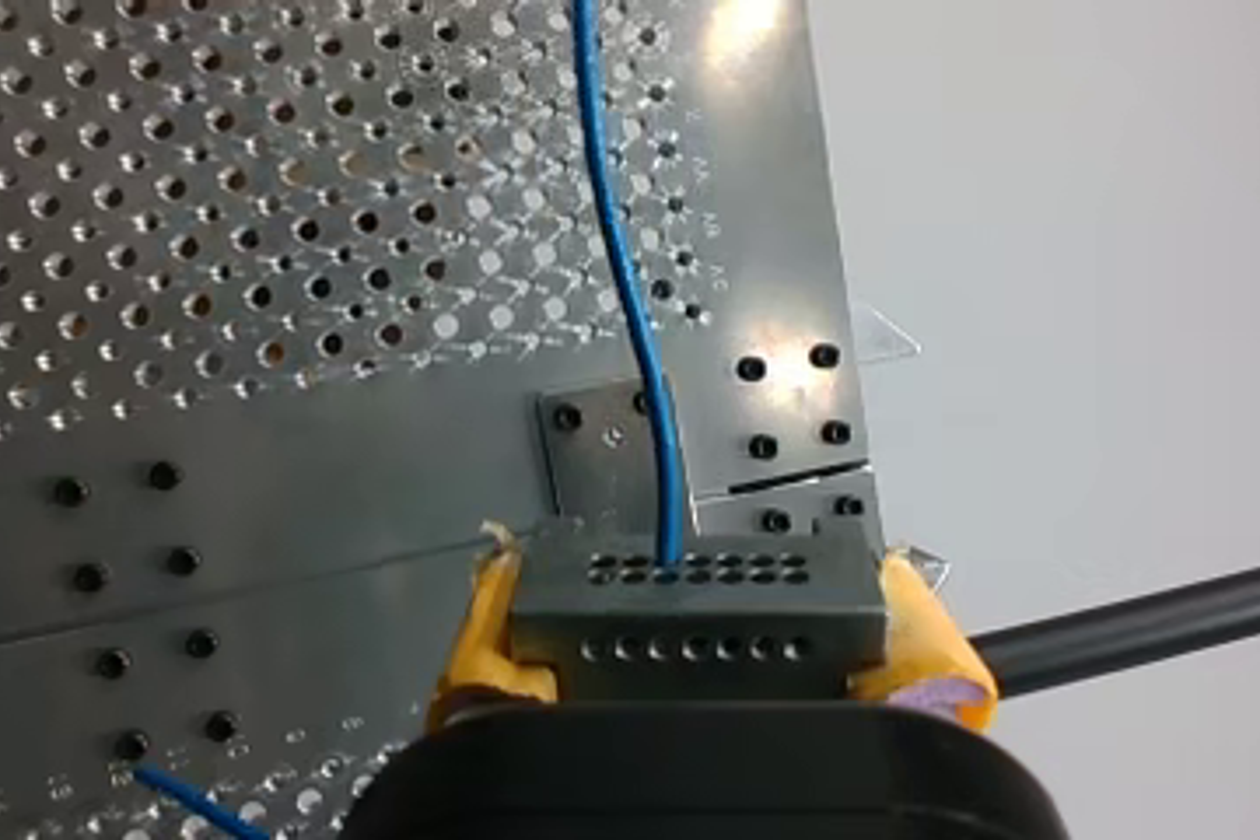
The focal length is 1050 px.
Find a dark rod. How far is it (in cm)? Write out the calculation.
Location: (1195, 614)
Edge pixels: (1195, 585), (1210, 647)
Span in pixels = sqrt((1210 - 1195)^2 + (647 - 585)^2) = 64 px
Actual span ≈ 2.8 cm
Distance = focal length * actual span / span in pixels = 1050 * 2.8 / 64 = 45.9 cm
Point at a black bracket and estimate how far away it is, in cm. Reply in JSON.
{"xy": [610, 449], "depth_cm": 38.7}
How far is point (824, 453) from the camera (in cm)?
40.8
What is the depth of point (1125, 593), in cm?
48.2
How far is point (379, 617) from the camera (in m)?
0.38
